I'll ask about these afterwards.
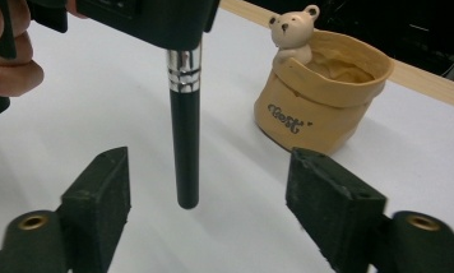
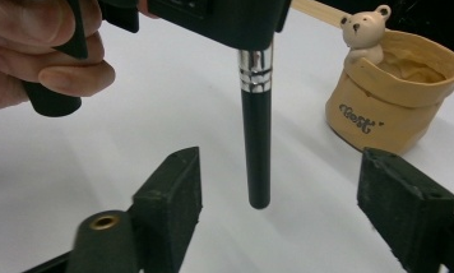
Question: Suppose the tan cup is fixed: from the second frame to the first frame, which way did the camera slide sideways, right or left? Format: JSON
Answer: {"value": "right"}

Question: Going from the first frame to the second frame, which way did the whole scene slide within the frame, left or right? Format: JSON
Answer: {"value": "right"}

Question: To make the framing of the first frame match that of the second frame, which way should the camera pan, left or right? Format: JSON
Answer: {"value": "left"}

